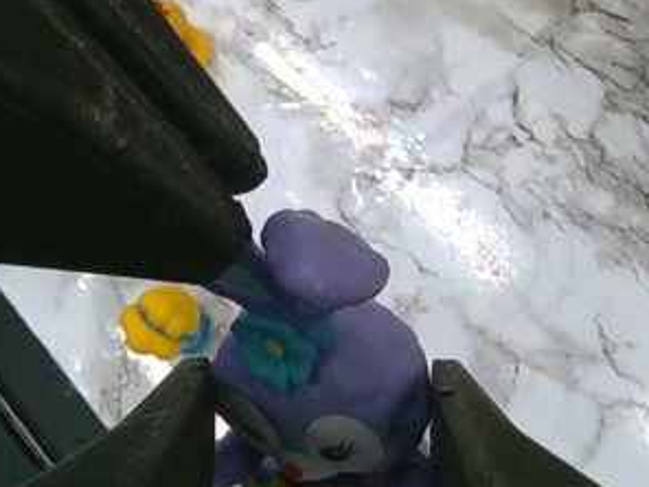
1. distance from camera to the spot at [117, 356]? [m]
Close to 0.41 m.
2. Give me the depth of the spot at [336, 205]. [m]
Estimated at 0.40 m.
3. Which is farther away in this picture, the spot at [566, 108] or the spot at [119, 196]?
The spot at [566, 108].
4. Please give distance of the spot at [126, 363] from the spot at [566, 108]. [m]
Roughly 0.24 m in a straight line.
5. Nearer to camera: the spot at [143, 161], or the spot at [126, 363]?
The spot at [143, 161] is the nearer one.
